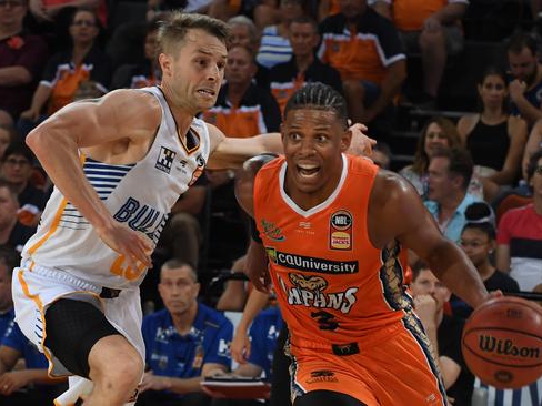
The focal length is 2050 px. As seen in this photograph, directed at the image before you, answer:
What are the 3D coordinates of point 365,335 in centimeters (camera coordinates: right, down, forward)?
(43, 59, 920)

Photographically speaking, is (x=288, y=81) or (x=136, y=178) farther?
(x=288, y=81)

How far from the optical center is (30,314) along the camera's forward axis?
358 inches

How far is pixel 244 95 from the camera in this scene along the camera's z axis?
17477mm

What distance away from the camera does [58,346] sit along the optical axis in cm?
873

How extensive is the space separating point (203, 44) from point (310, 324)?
1.36 meters

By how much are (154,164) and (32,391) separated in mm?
5459

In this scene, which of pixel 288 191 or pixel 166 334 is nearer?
pixel 288 191

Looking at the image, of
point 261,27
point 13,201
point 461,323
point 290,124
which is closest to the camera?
point 290,124

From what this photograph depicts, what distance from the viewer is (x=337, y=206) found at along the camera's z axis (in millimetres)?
8924

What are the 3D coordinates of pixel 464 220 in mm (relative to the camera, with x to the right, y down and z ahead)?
(1431, 127, 15160)

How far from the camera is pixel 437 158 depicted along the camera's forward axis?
50.8 feet

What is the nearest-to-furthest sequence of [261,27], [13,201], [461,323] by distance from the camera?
[461,323], [13,201], [261,27]

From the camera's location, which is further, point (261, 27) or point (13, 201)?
point (261, 27)

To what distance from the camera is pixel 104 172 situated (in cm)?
896

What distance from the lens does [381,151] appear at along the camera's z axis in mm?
16434

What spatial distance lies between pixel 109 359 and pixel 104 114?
1032 mm

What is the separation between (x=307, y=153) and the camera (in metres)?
8.80

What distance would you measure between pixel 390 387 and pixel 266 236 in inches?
34.3

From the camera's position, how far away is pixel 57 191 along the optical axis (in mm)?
9216

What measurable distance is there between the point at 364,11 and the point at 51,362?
32.1 ft

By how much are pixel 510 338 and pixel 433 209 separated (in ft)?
23.1

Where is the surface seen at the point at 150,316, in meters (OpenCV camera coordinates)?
(-0.85, 0.80, 14.43)
